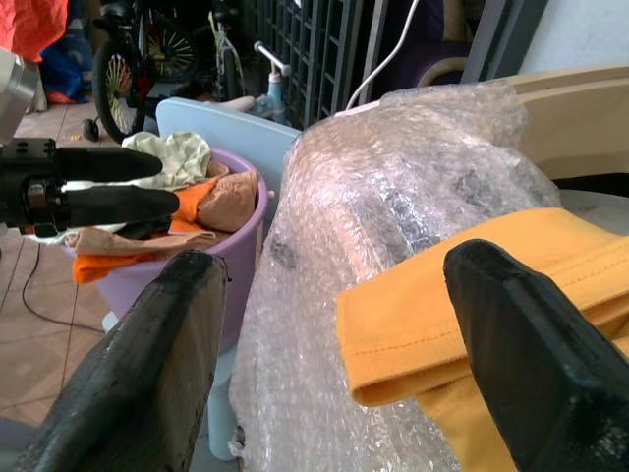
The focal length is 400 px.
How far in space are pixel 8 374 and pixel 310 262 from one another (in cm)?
115.1

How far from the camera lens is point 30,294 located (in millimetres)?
1194

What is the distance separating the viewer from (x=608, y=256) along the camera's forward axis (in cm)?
11.5

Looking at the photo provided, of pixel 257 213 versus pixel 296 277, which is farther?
pixel 257 213

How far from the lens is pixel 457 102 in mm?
267

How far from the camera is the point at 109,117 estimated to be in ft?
5.296

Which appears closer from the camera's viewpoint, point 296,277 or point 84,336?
point 296,277

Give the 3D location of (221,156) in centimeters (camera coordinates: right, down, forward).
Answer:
(-17.6, -14.4, 74.6)

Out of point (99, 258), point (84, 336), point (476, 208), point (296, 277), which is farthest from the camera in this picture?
point (84, 336)

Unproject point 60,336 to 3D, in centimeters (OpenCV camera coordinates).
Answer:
(-70.7, 28.6, 109.5)

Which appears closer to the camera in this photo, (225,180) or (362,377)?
(362,377)

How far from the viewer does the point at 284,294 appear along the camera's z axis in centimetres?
27.4

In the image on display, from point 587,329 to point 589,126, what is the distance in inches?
13.66

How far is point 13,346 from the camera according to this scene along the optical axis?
1068mm

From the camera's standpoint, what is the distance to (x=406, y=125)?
24.5 cm

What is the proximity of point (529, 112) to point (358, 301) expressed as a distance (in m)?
0.253

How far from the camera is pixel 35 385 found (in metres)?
0.993

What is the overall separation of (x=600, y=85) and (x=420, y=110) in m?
0.180

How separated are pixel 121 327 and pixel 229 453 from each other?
0.943m

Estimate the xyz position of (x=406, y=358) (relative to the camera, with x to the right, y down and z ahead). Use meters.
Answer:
(0.026, 0.035, 0.112)

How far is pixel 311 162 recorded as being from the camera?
0.845 feet

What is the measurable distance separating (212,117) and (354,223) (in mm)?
634

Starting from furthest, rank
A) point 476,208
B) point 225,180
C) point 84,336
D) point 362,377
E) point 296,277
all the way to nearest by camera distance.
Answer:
point 84,336 → point 225,180 → point 296,277 → point 476,208 → point 362,377
